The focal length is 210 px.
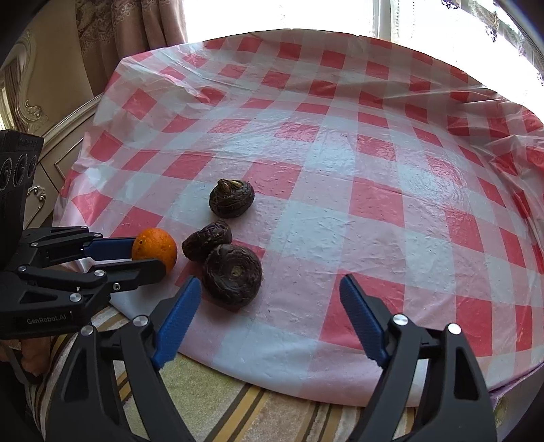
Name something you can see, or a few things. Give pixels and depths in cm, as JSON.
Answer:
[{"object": "checked cloth", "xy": [374, 170], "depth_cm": 21.7}]

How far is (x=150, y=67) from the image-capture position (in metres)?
0.30

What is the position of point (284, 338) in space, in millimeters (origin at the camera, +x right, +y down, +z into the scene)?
(8, 73, 120)

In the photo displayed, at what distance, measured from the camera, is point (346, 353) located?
10.8 centimetres

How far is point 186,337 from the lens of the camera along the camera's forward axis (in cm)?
12.1

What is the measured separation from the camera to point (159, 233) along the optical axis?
13.8 cm

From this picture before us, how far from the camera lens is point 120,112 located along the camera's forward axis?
0.939 feet

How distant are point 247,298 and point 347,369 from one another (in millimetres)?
80

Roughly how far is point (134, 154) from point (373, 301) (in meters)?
0.39

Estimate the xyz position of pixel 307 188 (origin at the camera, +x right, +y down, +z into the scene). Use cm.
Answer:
(3.6, -3.4, 20.3)

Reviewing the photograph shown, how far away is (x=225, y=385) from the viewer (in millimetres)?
100

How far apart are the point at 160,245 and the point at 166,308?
2.62 inches

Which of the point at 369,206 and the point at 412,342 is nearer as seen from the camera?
the point at 412,342

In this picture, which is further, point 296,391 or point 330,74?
point 330,74

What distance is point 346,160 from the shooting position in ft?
0.76

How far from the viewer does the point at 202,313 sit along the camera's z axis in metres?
0.13

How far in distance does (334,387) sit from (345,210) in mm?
145

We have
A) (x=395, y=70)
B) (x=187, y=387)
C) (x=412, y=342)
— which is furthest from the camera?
(x=395, y=70)
